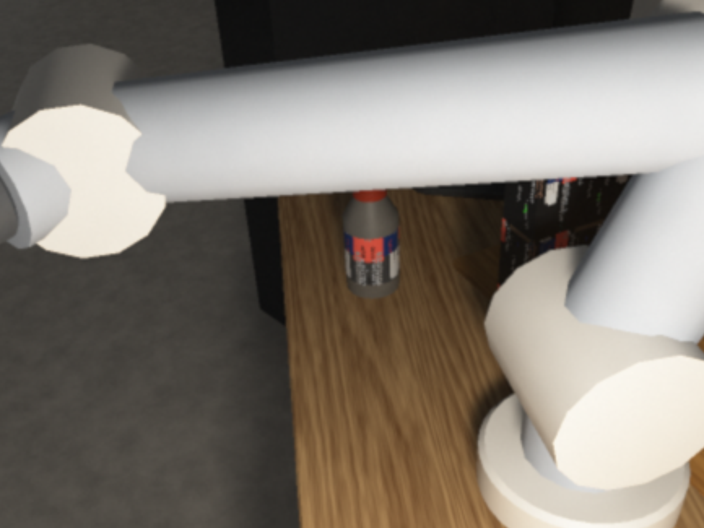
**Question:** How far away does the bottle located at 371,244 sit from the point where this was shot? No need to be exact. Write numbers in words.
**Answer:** Seven hundred two millimetres

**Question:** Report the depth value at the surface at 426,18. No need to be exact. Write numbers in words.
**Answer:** Eight hundred sixty-three millimetres

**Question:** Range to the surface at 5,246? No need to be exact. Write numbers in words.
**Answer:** Two thousand two hundred sixty-six millimetres

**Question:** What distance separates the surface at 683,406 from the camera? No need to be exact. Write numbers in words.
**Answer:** Four hundred forty-one millimetres

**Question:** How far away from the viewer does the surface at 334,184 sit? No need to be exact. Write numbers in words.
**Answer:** Four hundred fifty-three millimetres

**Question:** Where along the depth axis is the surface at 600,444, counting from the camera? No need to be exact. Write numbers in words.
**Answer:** Four hundred forty-four millimetres

